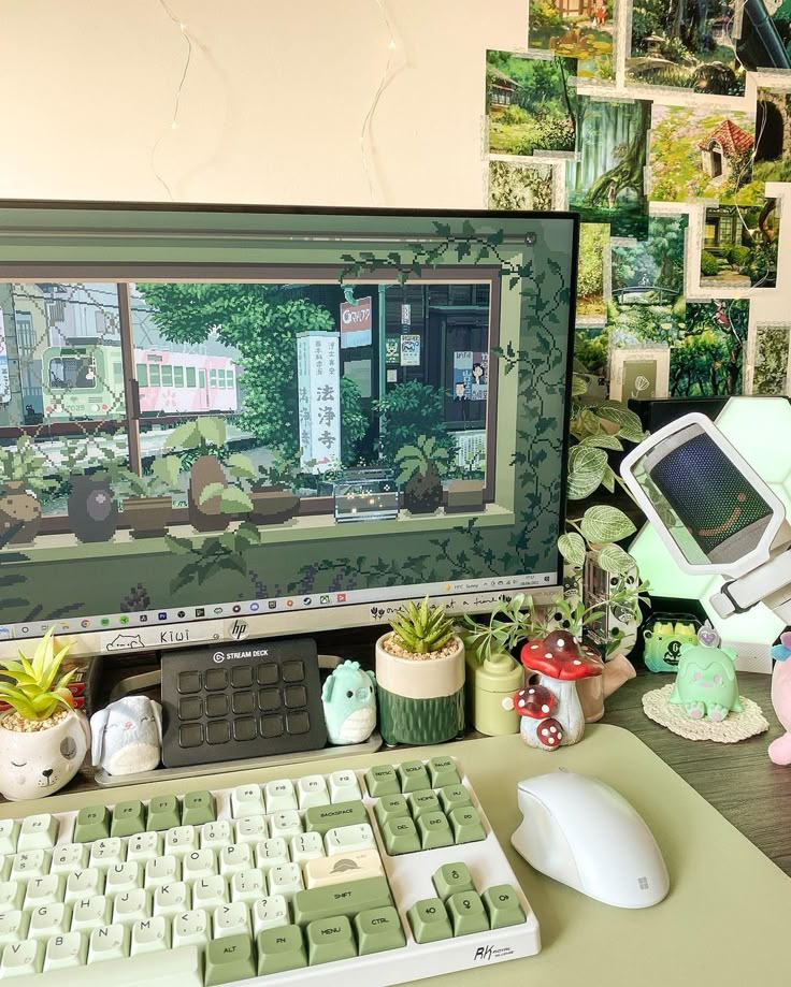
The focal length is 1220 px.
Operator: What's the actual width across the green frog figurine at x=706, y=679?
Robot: Somewhere near 0.042 m.
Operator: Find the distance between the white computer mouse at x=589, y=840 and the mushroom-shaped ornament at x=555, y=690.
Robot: Around 0.151 m, point to point.
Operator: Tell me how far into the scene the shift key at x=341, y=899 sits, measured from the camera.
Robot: 0.637 m.
